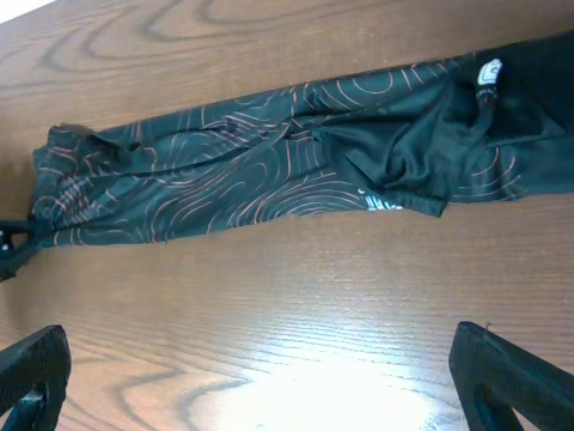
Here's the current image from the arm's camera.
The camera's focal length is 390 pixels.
- Which edge of the photo, left or right, is the white logo at (490, 70) farther from?
- Left
- Which direction in the camera image, left or right, would you advise sending the gripper so it ends up nearer the white logo at (490, 70)?
- Right
